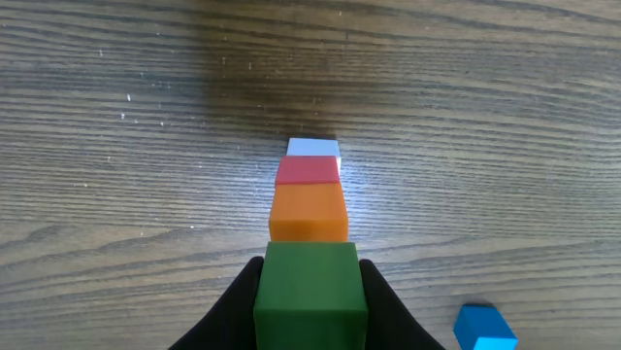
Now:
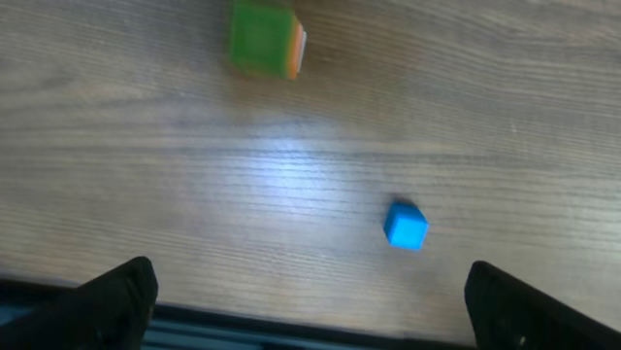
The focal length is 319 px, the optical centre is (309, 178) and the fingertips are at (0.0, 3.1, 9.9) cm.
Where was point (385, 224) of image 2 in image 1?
[456, 328]
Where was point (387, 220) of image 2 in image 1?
[458, 323]
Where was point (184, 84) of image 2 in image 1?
[192, 215]
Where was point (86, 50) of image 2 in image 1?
[69, 195]
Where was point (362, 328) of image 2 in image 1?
out of view
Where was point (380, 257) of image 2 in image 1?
out of view
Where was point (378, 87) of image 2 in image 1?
[438, 188]
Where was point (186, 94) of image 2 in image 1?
[196, 226]
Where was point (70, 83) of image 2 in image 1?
[59, 231]
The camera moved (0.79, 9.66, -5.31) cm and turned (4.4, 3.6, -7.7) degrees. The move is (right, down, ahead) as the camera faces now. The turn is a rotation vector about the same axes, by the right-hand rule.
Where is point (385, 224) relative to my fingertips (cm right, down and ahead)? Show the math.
Match in image 1: (456, 328)
Lens distortion: small
With the camera's turn undone = (456, 328) rotated by (-4.4, -3.6, 7.7) degrees = (415, 372)
Disparity in y = 372 - 224 = 148 px
Pixels from centre = 372 - 178 = 194 px
Depth = (focal length * move down - pixels from centre * move ahead) / disparity = (319 * 9.66 - 194 * (-5.31)) / 148 = (3081.54 - (-1030.14)) / 148 = 4111.68 / 148 = 27.8 cm
Right of the camera = (x - centre x) * depth / focal length = (385 - 309) * 27.8 / 319 = 6.6 cm
Down from the camera = (y - centre y) * depth / focal length = (224 - 178) * 27.8 / 319 = 4.0 cm
From the fingertips = (right, down, depth) - fingertips = (6.6, 4.0, 27.8) - (0.0, 3.1, 9.9) = (6.6, 0.9, 17.9) cm
If I closed now, would that point be between the fingertips? no
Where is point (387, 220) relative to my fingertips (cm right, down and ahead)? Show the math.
Match in image 1: (458, 323)
Lens distortion: small
With the camera's turn undone = (458, 323) rotated by (-4.4, -3.6, 7.7) degrees = (417, 367)
Disparity in y = 367 - 220 = 147 px
Pixels from centre = 367 - 178 = 189 px
Depth = (focal length * move down - pixels from centre * move ahead) / disparity = (319 * 9.66 - 189 * (-5.31)) / 147 = (3081.54 - (-1003.59)) / 147 = 4085.13 / 147 = 27.8 cm
Right of the camera = (x - centre x) * depth / focal length = (387 - 309) * 27.8 / 319 = 6.8 cm
Down from the camera = (y - centre y) * depth / focal length = (220 - 178) * 27.8 / 319 = 3.7 cm
From the fingertips = (right, down, depth) - fingertips = (6.8, 3.7, 27.8) - (0.0, 3.1, 9.9) = (6.8, 0.6, 17.9) cm
If I closed now, would that point be between the fingertips? no
